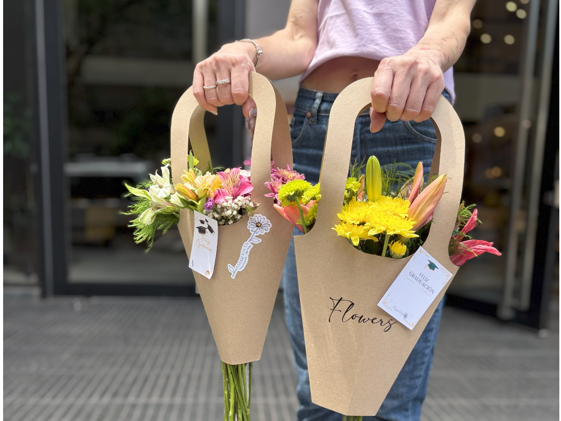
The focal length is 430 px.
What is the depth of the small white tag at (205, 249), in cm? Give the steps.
Edge pixels: (206, 215), (201, 274)
Actual size ~ 9.3 cm
Size in the image = sqrt((206 - 201)**2 + (274 - 215)**2) = 59 px
Distance = focal length * actual size / size in the image = 430 * 9.3 / 59 = 67.8 cm
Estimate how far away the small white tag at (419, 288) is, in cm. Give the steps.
Edge pixels: (437, 260), (393, 317)
Actual size ~ 9.8 cm
Size in the image = sqrt((437 - 393)**2 + (317 - 260)**2) = 72 px
Distance = focal length * actual size / size in the image = 430 * 9.8 / 72 = 58.5 cm
